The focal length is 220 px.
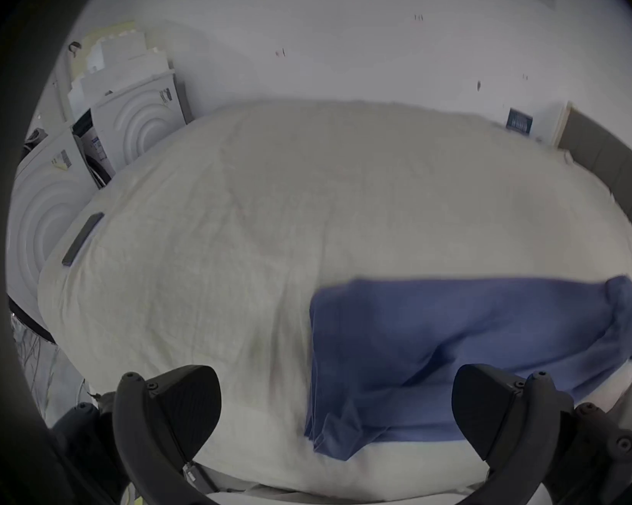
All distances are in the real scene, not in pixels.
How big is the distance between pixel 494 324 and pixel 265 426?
234 mm

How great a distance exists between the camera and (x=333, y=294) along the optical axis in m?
0.202

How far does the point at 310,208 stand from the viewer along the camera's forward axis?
0.959 feet

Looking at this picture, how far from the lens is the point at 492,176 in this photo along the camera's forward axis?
34.3cm

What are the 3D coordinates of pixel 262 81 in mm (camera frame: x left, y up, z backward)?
(304, 902, -901)

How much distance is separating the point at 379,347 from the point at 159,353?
0.220m

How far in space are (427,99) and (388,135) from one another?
2.271 feet

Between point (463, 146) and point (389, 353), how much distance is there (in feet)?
1.849

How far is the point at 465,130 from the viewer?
554mm

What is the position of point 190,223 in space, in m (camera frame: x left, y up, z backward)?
(0.193, 0.045, -0.300)

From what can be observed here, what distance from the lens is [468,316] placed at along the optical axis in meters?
0.171

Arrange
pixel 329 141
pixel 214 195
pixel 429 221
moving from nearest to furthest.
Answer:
1. pixel 429 221
2. pixel 214 195
3. pixel 329 141

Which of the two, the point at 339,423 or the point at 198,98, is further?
the point at 198,98

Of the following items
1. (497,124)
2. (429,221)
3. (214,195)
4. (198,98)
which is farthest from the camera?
(198,98)

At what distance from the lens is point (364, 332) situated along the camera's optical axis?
0.178 m

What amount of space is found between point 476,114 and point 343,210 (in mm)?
1141

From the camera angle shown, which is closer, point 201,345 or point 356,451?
point 356,451

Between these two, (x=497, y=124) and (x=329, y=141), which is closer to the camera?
(x=329, y=141)

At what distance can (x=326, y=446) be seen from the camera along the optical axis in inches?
4.62

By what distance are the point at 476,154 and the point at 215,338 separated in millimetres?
638

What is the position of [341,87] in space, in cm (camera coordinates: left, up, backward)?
(-10.6, 81.7, -87.5)

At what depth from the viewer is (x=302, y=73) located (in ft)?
2.786

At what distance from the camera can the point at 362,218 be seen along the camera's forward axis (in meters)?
0.272
